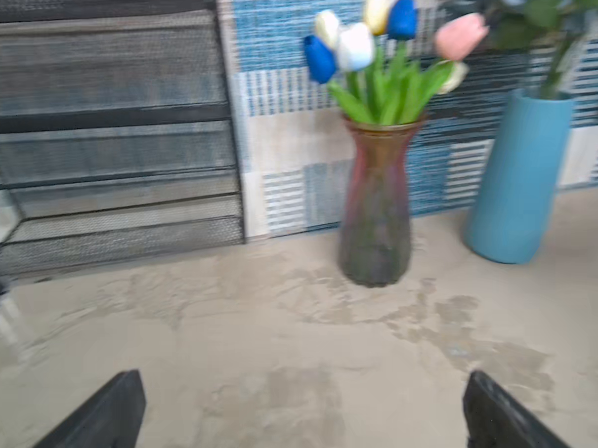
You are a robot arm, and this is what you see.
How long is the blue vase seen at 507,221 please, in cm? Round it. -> 21 centimeters
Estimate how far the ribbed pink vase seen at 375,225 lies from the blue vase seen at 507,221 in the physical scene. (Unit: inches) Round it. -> 8 inches
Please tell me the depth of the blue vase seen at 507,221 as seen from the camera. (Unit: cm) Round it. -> 45 centimeters
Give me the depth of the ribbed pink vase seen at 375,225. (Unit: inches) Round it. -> 16 inches
